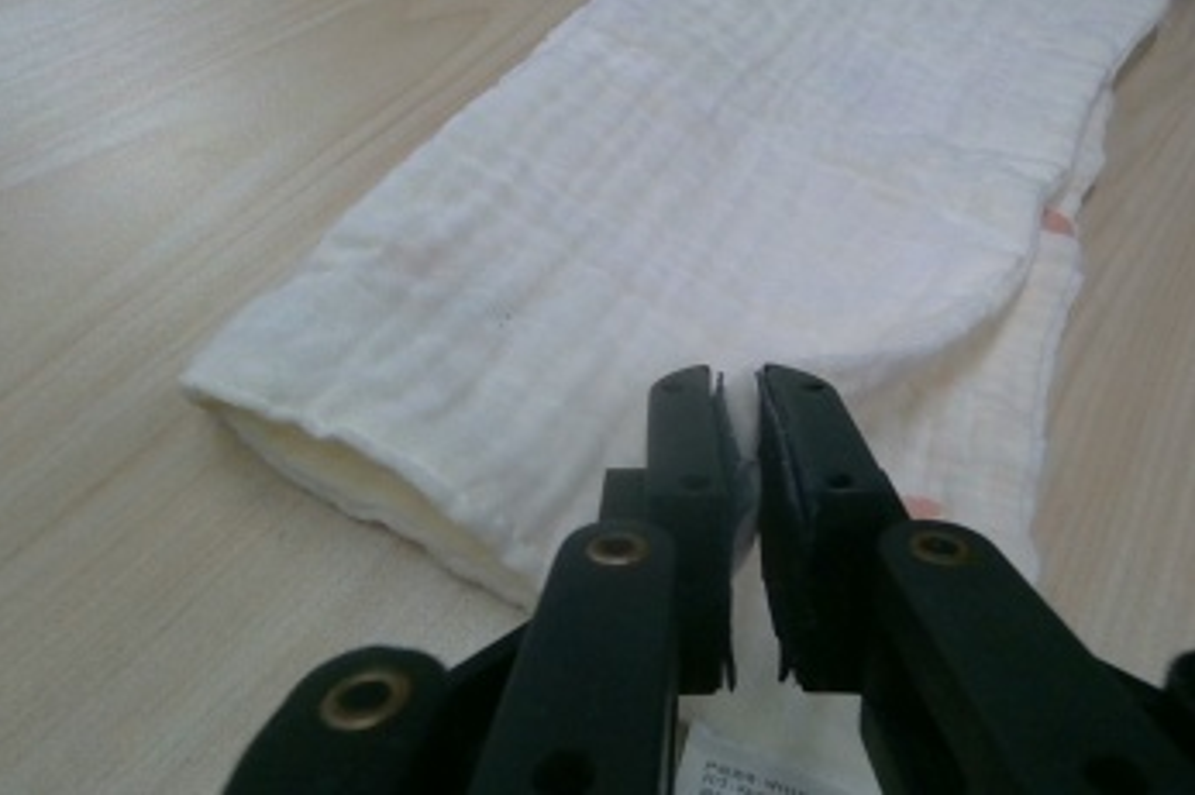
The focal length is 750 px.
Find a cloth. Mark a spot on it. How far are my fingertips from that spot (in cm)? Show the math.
Where the fingertips would meet: pixel (728, 432), depth ≈ 11.4 cm
Cloth: pixel (676, 194), depth ≈ 17.4 cm
Forward = object depth − fingertip depth = 17.4 − 11.4 = 6.0 cm
Right of the fingertips ≈ -0.7 cm
Down from the fingertips ≈ -5.1 cm
Distance = √(forward² + right² + down²) = √(6.0² + (-0.7)² + (-5.1)²) = 7.9 cm
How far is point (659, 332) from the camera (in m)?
0.150
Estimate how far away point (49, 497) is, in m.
0.127
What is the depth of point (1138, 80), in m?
0.235
